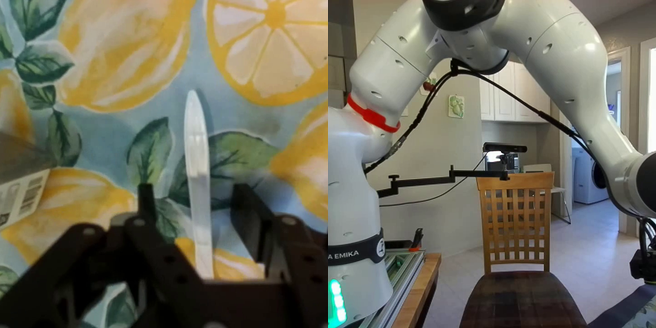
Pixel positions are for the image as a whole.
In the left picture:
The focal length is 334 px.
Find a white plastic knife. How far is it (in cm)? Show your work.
Position in the image: (198, 168)
Edges: (187, 185), (210, 183)
Size in pixels = √((210 − 187)² + (185 − 183)²) = 23 px
Physical size ≈ 1.1 cm
Distance = focal length × physical size ÷ size in pixels = 334 × 1.1 ÷ 23 = 16.0 cm
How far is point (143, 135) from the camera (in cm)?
17.4
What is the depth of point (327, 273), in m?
0.090
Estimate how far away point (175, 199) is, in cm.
17.6
